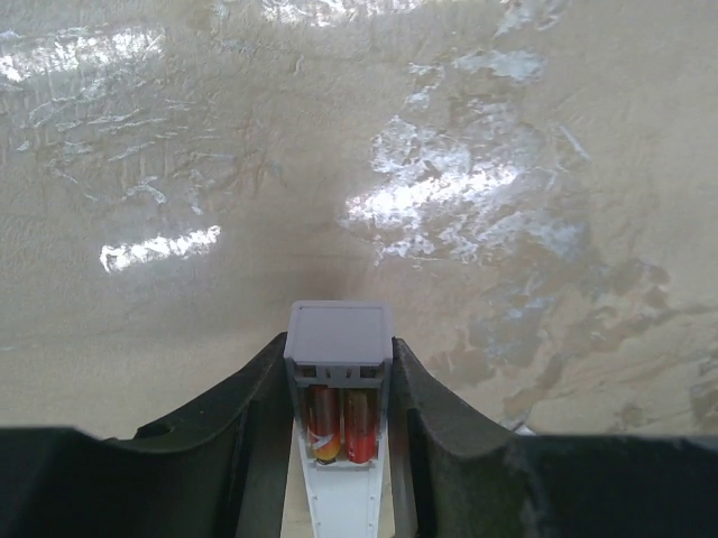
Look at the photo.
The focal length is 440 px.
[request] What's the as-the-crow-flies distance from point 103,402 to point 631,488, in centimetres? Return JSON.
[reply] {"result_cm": 19.7}
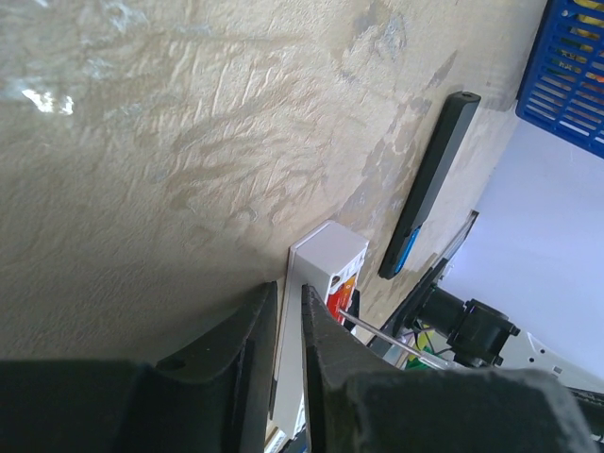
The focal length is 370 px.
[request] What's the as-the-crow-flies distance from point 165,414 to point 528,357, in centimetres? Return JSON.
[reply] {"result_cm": 56.7}
